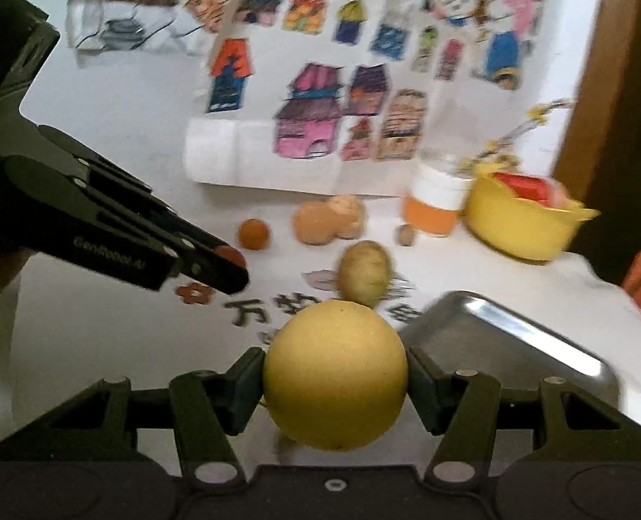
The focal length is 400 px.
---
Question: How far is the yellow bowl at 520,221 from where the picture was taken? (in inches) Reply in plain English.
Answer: Around 19.5 inches.

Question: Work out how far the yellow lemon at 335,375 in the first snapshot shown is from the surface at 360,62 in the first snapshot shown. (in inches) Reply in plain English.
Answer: I'd say 15.6 inches.

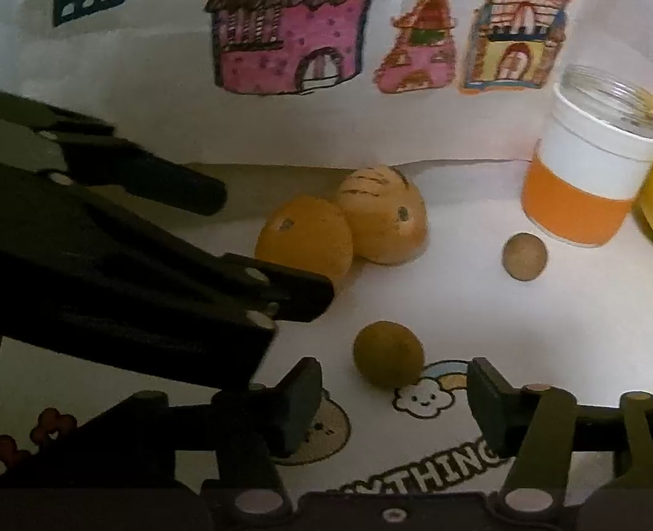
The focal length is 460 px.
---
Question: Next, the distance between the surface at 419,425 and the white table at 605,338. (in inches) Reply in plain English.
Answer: I get 5.0 inches.

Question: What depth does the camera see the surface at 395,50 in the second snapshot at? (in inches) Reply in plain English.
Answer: Somewhere near 8.4 inches.

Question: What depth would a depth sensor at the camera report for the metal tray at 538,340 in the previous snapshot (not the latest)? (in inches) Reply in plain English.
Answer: I'd say 14.0 inches.

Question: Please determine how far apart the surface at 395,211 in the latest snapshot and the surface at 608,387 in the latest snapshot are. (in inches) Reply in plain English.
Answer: Roughly 5.5 inches.

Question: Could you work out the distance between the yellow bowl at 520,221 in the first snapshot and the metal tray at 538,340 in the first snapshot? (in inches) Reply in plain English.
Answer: That's roughly 7.9 inches.

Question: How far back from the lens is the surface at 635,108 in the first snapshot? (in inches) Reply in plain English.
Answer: Estimated at 21.8 inches.

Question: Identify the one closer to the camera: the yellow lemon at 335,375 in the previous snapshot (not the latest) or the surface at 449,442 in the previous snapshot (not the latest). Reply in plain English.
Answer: The surface at 449,442 in the previous snapshot (not the latest), I think.

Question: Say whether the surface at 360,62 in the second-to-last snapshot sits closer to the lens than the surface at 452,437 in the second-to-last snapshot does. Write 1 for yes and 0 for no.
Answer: 0

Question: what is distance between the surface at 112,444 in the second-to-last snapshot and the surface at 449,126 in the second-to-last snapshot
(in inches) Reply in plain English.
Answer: Best guess: 23.1 inches.

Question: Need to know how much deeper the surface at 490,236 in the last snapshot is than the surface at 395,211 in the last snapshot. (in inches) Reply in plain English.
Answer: Something like 2.3 inches.

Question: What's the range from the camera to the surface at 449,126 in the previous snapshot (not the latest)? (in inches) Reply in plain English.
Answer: Its depth is about 21.7 inches.

